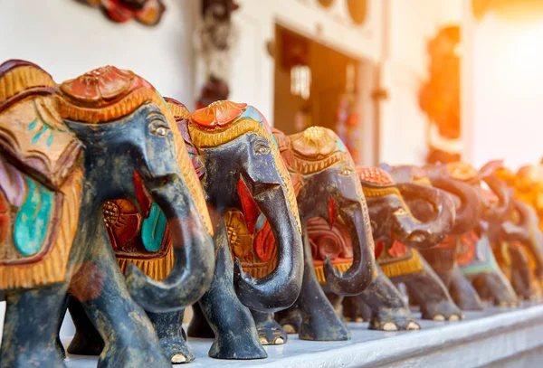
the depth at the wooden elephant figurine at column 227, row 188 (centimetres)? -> 93.0 cm.
